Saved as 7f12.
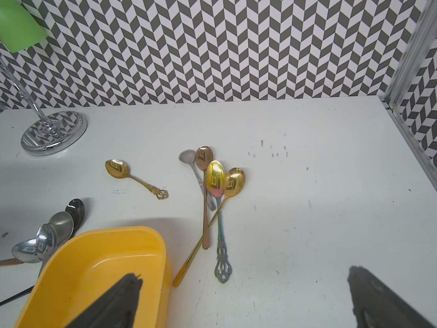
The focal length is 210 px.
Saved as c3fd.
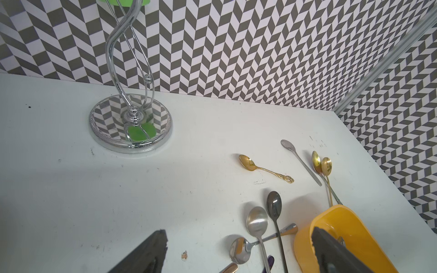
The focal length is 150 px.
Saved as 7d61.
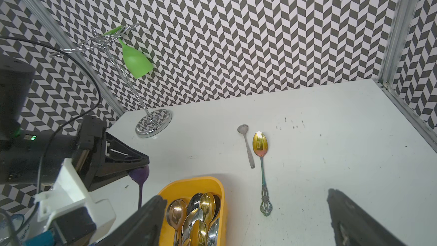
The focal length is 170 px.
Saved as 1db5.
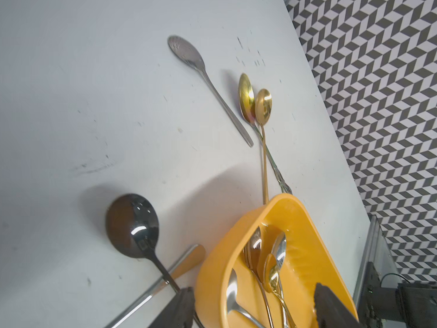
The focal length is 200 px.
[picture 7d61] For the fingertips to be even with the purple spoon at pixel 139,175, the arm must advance six inches.
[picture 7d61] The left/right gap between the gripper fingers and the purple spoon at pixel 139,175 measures seven inches left.
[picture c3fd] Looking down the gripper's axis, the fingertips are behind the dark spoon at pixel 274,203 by seven inches.
